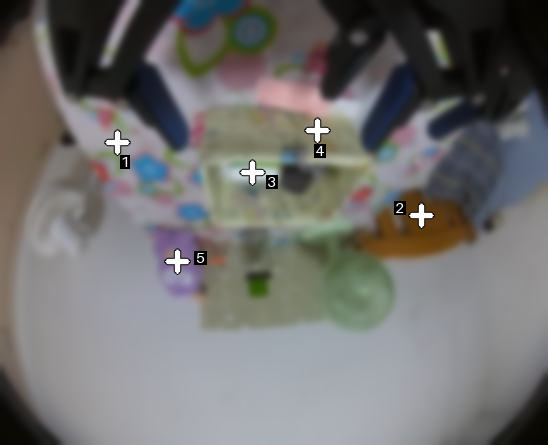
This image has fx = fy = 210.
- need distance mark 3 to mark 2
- 98.5 cm.
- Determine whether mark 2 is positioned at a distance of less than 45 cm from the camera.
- No.
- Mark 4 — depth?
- 23.0 cm.
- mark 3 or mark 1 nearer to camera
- Mark 3.
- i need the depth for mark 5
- 52.0 cm.
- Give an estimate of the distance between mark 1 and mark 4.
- 29.6 cm.
